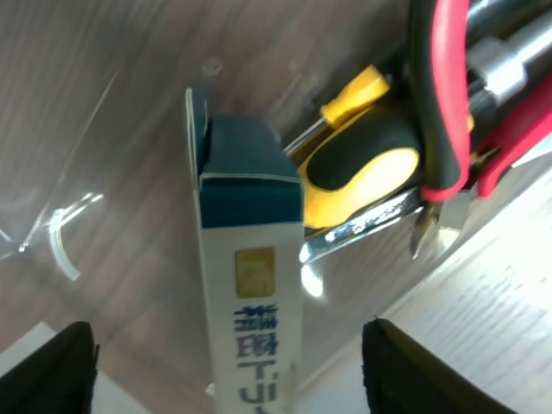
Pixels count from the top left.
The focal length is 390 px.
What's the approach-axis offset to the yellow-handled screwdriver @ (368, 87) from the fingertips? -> Approx. 6.3 centimetres.
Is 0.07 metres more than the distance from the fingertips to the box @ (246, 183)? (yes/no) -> Yes.
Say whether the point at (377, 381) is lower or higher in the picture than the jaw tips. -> Lower.
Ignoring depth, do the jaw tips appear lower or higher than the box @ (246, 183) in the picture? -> Lower.
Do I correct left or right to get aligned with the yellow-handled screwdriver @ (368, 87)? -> Right.
